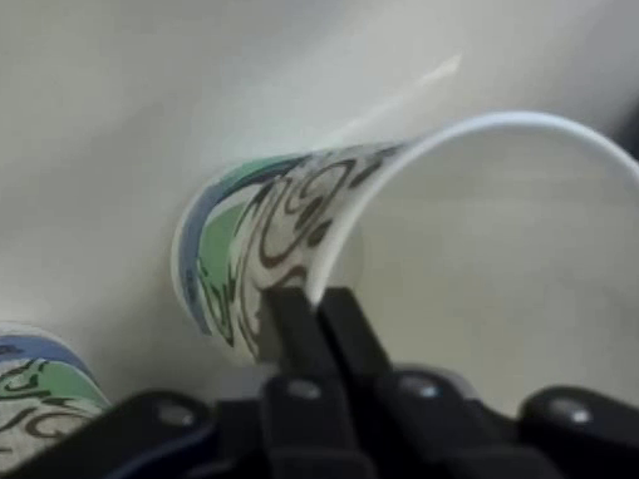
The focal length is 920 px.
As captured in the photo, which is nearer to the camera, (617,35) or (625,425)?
(625,425)

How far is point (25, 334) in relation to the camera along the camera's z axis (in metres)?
0.266

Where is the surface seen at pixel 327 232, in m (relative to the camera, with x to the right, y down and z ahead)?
(0.001, -0.001, 0.173)

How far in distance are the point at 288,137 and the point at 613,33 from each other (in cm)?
11.3

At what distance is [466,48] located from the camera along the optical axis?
29.8 centimetres

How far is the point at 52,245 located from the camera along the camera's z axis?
0.867 feet

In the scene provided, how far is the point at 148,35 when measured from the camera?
256 mm

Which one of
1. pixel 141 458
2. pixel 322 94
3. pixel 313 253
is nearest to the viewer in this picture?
pixel 141 458

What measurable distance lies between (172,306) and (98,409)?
6.9 cm

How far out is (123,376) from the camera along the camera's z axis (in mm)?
287

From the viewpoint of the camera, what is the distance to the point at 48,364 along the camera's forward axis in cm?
24.1

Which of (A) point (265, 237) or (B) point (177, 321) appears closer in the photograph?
(A) point (265, 237)

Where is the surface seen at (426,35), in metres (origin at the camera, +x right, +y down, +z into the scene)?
(0.031, -0.062, 0.291)

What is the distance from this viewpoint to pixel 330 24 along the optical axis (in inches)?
10.92

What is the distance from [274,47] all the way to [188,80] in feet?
0.090

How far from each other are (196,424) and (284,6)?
178mm

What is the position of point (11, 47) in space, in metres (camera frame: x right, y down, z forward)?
(-0.084, -0.053, 0.242)

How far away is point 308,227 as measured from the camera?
181 mm

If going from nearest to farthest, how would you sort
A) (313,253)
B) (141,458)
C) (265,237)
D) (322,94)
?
(141,458) < (313,253) < (265,237) < (322,94)

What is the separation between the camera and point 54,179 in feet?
0.848

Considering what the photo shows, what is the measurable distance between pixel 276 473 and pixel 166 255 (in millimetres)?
184

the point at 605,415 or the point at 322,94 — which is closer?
the point at 605,415
